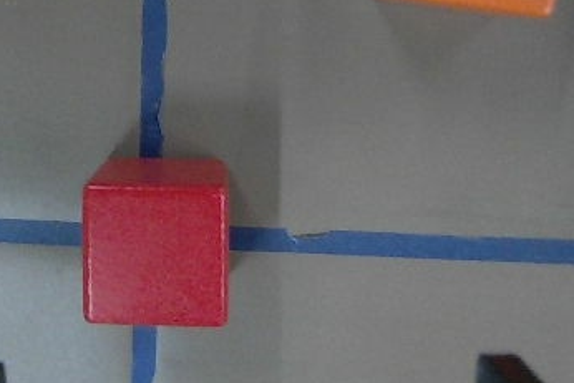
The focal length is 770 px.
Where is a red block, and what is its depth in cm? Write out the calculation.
Pixel: (155, 213)
Endpoints: (83, 242), (228, 242)
Span in the image = 228 - 83 = 145 px
True span ~ 4.8 cm
Depth = focal length * true span / span in the image = 770 * 4.8 / 145 = 25.5 cm
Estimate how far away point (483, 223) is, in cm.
29.8
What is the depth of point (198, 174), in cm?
27.4
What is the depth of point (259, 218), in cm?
30.4
